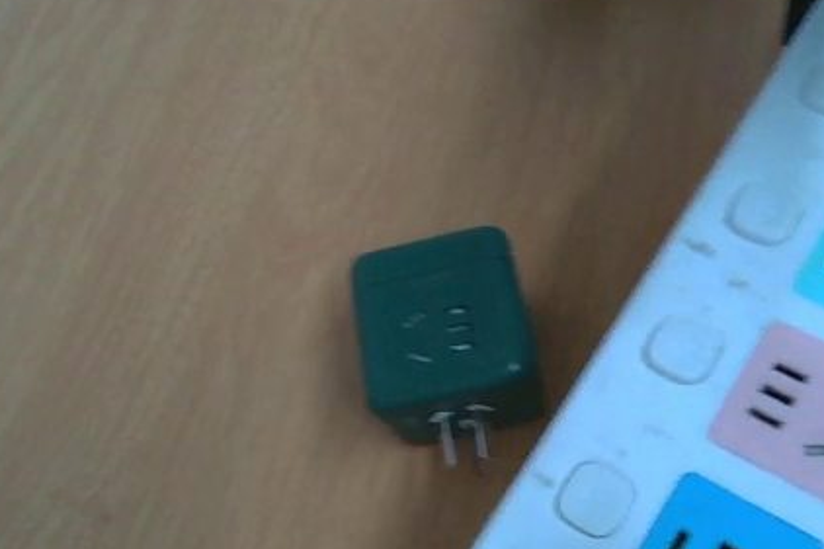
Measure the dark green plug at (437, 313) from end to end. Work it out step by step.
Real size ~ 7.0 cm
Endpoints: (420, 240), (466, 434)
Size in pixels = sqrt((466 - 420)**2 + (434 - 240)**2) = 199 px
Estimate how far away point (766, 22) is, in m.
0.335
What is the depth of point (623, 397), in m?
0.177
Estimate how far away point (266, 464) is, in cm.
30.0
